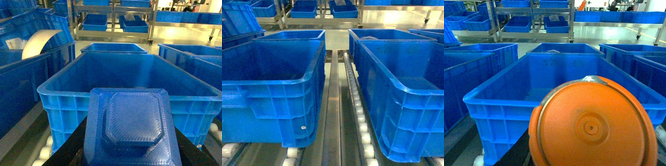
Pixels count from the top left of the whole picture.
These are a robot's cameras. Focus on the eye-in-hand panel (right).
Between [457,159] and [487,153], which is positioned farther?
[457,159]

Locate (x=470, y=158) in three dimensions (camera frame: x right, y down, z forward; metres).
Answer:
(-0.206, 0.174, 0.329)

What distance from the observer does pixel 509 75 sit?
0.38m

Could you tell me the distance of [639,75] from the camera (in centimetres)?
57.9

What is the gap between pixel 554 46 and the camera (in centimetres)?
103.9

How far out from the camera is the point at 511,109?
20.7 cm

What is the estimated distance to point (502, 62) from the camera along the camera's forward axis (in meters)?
0.79

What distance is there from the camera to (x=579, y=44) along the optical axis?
1045 millimetres

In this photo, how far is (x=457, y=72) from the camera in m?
0.40

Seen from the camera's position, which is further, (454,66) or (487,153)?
(454,66)

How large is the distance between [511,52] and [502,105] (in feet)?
2.60

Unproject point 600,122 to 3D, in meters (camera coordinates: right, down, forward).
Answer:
(0.022, 0.019, 0.070)

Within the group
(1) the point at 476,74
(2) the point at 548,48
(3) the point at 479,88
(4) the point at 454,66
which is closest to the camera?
(3) the point at 479,88

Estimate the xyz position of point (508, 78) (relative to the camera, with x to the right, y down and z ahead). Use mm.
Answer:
(-129, -19, 370)

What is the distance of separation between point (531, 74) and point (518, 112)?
42.2 centimetres

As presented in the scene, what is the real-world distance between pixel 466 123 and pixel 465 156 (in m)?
0.09

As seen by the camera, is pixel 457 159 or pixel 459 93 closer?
pixel 457 159

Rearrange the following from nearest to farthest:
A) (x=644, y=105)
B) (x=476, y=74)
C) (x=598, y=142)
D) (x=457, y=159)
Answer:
(x=598, y=142)
(x=644, y=105)
(x=457, y=159)
(x=476, y=74)

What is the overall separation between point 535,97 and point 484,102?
37.7cm

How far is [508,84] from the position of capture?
36.8 centimetres

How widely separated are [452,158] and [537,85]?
393mm

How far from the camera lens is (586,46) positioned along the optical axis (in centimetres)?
96.9

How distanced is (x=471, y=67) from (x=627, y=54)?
2.070 feet
